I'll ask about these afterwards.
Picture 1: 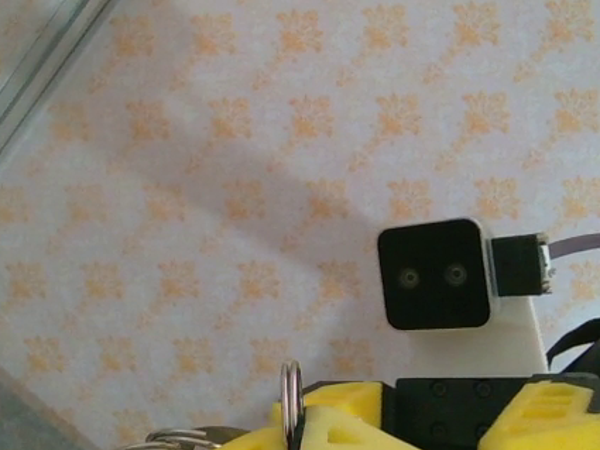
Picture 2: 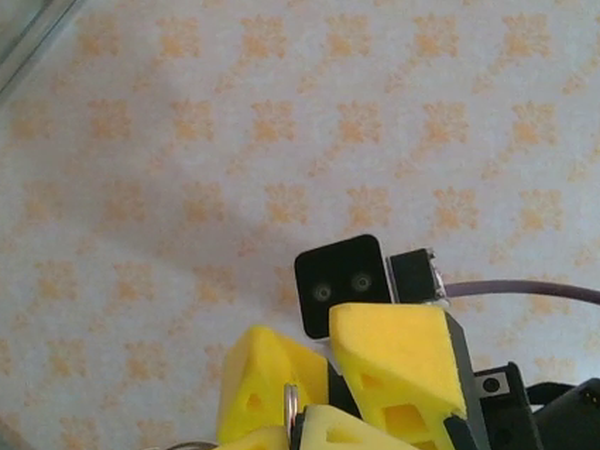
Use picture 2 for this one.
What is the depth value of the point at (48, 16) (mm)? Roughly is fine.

Around 604 millimetres.

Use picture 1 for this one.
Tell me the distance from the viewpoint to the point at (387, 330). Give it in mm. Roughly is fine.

Around 647 millimetres.

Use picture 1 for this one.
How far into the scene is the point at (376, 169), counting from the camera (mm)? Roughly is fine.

Around 626 millimetres.

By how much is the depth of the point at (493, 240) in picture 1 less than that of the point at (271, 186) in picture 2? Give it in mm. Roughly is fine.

419 millimetres.

